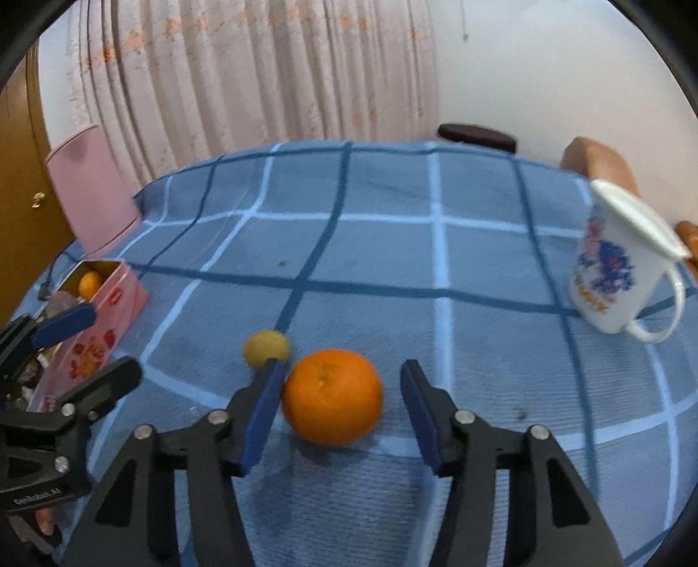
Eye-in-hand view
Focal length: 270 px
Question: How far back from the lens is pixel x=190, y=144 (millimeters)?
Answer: about 826 mm

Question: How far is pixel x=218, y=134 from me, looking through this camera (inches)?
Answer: about 35.5 in

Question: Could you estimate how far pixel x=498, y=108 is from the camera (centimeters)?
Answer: about 148.6 cm

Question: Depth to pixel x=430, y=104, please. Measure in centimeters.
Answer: about 173.5 cm

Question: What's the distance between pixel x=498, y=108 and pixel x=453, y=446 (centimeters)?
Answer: about 248.8 cm

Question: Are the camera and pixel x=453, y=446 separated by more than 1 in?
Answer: yes

